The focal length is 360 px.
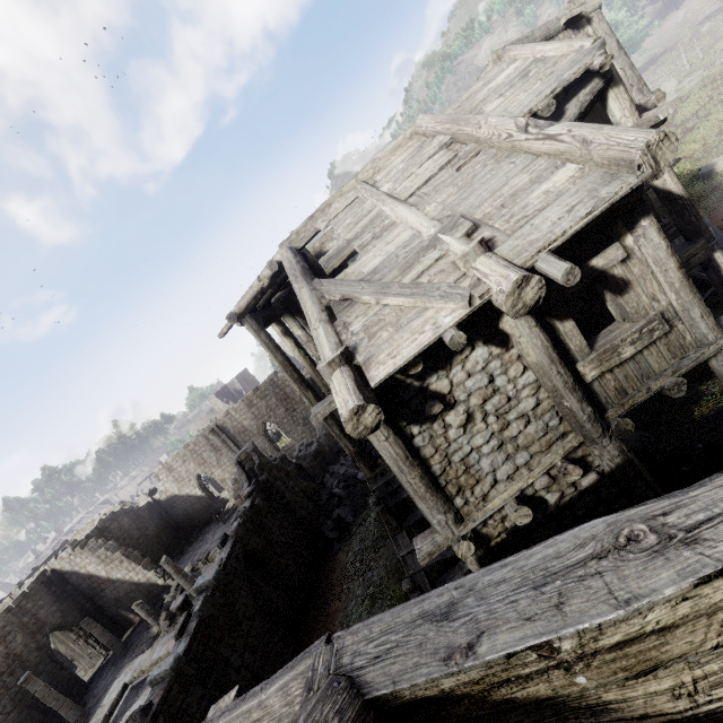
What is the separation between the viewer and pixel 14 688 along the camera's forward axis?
65.2ft

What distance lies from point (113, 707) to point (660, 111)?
99.1 ft

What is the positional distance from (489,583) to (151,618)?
27.8m

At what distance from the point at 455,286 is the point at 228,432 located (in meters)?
31.1

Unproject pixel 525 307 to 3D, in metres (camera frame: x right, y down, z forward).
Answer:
(2.04, -0.67, 4.50)

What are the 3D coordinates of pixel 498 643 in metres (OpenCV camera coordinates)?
(0.58, 1.19, 1.53)

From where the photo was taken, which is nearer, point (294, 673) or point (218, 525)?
point (294, 673)

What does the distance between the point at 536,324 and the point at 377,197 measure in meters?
4.68

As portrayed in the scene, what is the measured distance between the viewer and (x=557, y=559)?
162 cm

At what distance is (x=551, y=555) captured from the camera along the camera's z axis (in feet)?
5.41

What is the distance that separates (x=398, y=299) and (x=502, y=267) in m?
1.52

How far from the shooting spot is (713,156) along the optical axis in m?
18.0

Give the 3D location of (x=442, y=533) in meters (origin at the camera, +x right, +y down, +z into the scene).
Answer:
(1.29, 2.76, 5.79)

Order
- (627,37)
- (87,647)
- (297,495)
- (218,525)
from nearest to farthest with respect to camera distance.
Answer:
(297,495) < (87,647) < (218,525) < (627,37)

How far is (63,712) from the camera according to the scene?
737 inches

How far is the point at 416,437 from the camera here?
5602 mm

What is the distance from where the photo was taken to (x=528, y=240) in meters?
4.71

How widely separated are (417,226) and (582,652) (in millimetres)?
6119

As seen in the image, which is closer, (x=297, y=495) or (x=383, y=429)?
(x=383, y=429)

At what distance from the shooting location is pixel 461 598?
70.7 inches

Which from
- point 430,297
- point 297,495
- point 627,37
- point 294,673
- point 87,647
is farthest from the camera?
point 627,37

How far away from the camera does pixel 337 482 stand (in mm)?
19312
